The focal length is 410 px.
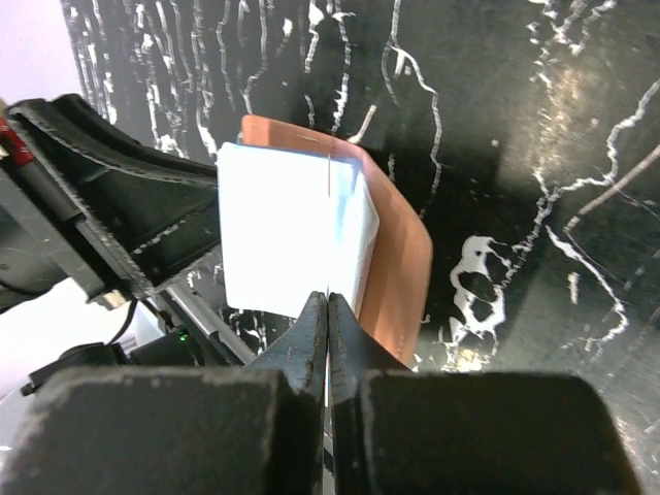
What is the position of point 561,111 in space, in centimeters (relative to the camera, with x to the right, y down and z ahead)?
(6.7, -4.1, 11.8)

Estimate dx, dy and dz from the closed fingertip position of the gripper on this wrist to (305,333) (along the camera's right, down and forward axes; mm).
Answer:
(-5, 1, -47)

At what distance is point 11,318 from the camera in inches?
23.75

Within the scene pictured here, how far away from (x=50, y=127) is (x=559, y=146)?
0.195 meters

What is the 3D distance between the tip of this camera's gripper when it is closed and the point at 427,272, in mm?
51

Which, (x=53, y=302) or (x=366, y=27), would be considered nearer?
(x=366, y=27)

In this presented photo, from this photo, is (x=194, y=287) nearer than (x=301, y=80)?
No

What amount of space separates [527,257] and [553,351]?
0.118 ft

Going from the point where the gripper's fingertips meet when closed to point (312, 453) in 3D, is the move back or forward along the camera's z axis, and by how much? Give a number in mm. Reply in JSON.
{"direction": "back", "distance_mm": 91}

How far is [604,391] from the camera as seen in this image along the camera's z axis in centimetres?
13.5

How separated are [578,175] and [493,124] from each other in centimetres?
3.1

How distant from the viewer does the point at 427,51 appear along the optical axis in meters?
0.143

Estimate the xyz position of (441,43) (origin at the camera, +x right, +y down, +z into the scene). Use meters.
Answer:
(0.037, -0.072, 0.138)

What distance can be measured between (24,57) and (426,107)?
529mm

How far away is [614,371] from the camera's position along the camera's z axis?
0.131m

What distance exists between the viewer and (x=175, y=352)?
42.9 centimetres

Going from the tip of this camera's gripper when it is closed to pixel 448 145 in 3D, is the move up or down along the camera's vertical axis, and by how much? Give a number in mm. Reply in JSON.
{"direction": "up", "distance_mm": 59}

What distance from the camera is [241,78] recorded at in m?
0.233

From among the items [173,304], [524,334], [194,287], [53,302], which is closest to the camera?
[524,334]

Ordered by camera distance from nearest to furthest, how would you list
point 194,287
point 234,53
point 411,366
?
point 411,366 → point 234,53 → point 194,287

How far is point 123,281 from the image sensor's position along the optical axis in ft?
0.668

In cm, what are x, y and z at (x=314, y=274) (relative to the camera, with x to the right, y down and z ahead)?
(-0.9, 1.1, 18.7)

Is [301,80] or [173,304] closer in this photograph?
[301,80]

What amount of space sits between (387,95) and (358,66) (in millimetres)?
19

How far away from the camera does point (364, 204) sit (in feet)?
0.537

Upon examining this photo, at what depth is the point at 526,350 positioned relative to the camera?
15.3 cm

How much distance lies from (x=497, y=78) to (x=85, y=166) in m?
0.176
